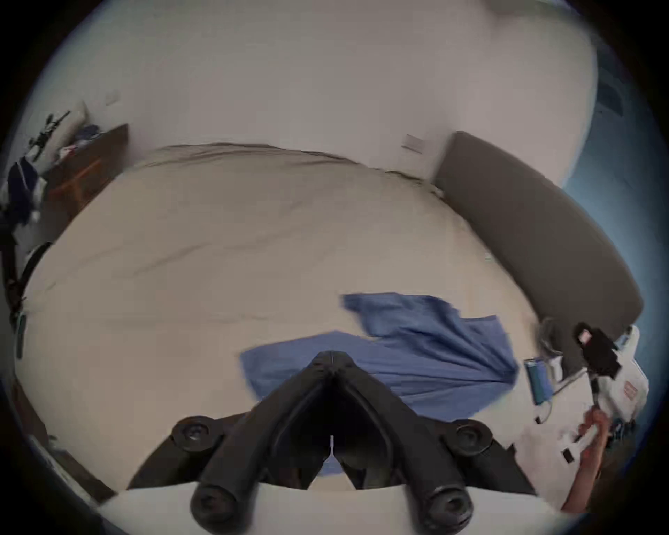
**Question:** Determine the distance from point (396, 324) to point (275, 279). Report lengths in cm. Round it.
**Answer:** That's roughly 27 cm.

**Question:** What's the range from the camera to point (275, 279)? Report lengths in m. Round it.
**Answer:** The camera is 0.40 m from point (275, 279).

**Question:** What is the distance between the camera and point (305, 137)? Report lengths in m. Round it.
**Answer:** Maybe 1.02 m.

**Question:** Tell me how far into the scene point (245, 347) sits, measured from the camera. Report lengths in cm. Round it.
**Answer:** 29 cm.

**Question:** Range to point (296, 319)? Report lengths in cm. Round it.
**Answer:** Estimated at 35 cm.

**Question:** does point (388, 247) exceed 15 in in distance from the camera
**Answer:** Yes.

